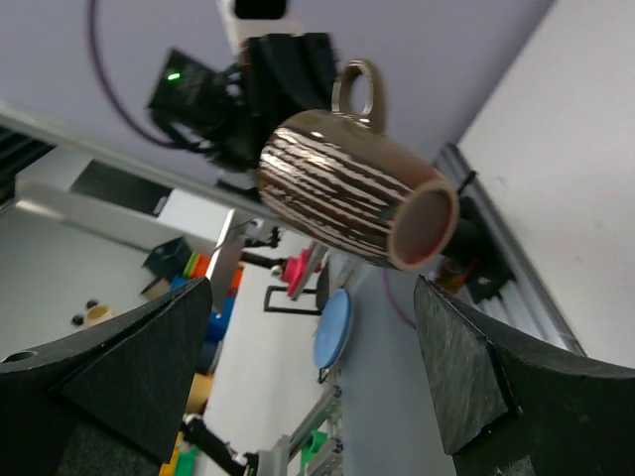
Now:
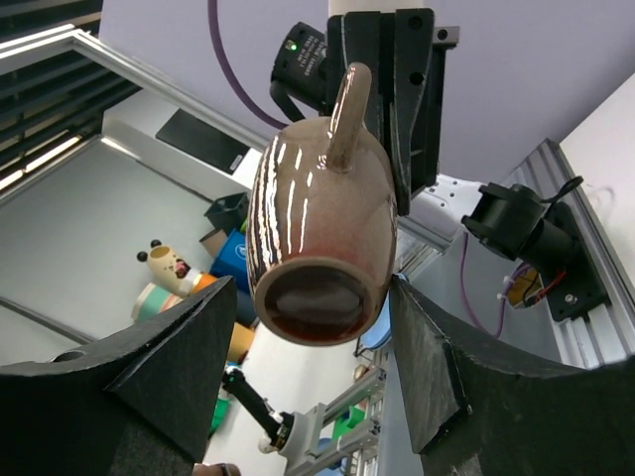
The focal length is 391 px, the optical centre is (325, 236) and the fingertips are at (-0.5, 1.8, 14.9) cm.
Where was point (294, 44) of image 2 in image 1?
[176, 72]
